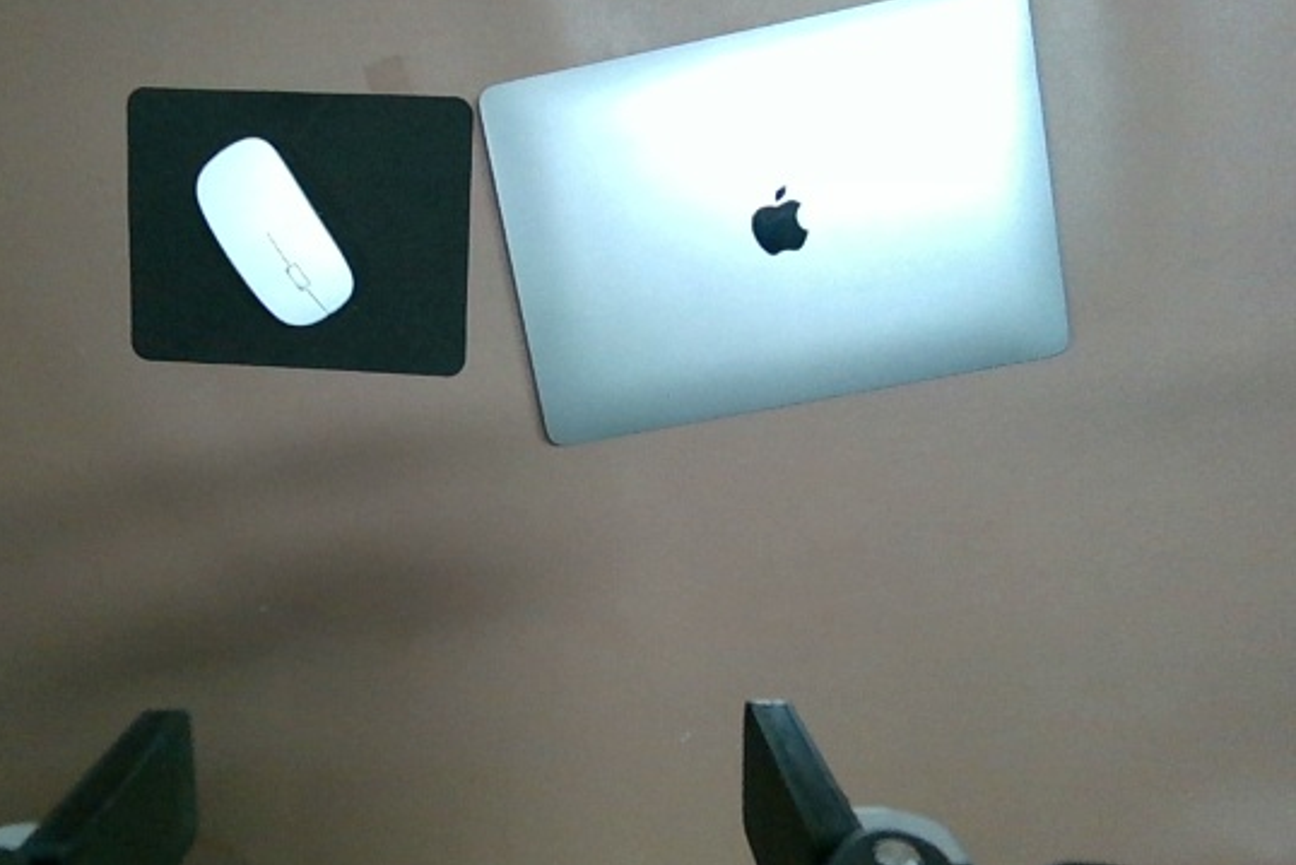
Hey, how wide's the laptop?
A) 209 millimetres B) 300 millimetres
A
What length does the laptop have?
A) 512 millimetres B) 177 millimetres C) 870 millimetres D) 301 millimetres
D
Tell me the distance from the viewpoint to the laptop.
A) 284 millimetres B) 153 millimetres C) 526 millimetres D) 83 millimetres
C
